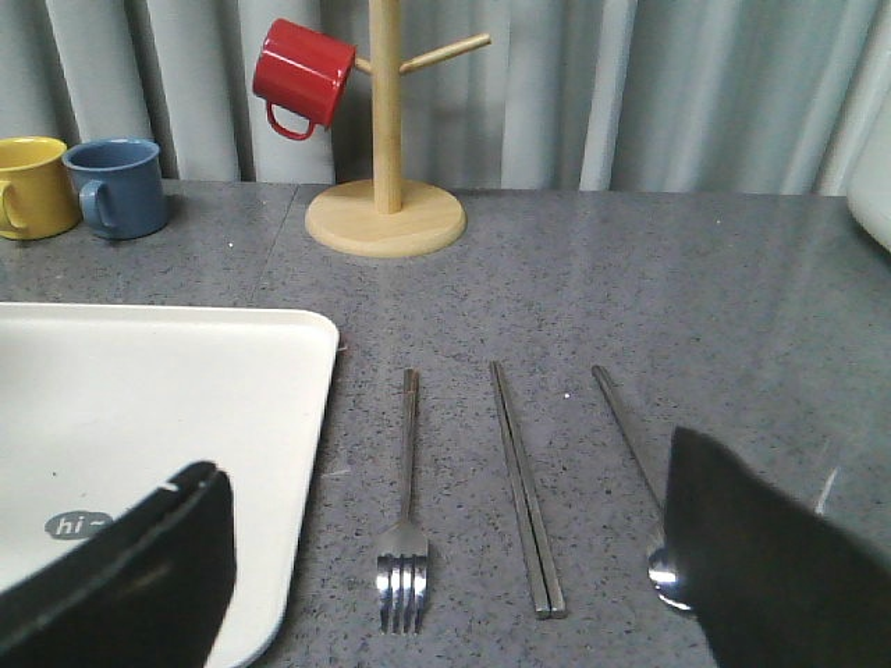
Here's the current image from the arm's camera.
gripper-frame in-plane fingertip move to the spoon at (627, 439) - Right: 106 millimetres, down: 141 millimetres.
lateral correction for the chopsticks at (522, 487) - Right.
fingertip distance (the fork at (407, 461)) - 275 millimetres.
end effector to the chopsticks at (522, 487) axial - 220 millimetres.
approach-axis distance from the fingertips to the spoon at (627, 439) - 262 millimetres.
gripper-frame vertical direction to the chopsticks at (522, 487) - Down.
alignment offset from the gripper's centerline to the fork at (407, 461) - Left: 24 millimetres, down: 140 millimetres.
